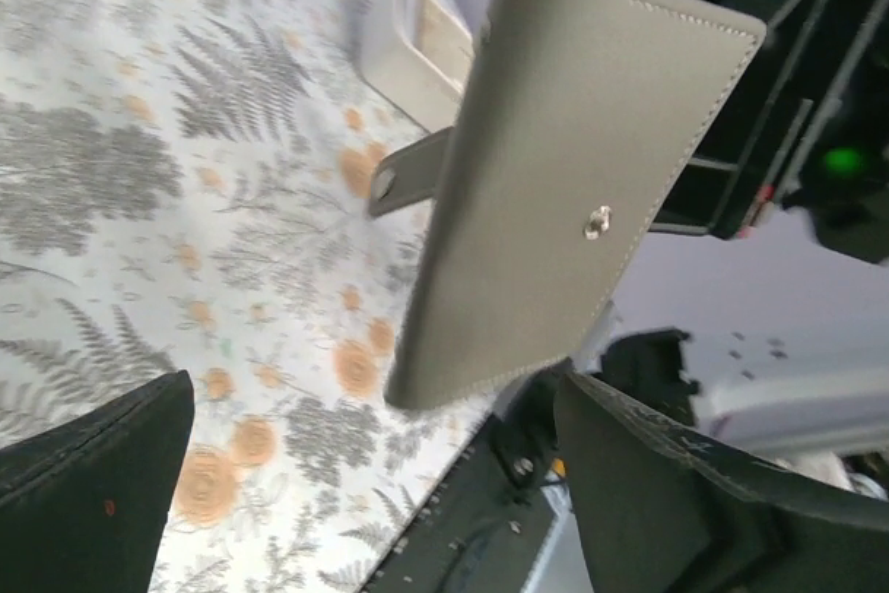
required lateral move for the card holder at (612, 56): Right.
distance camera to the card holder: 12 centimetres.
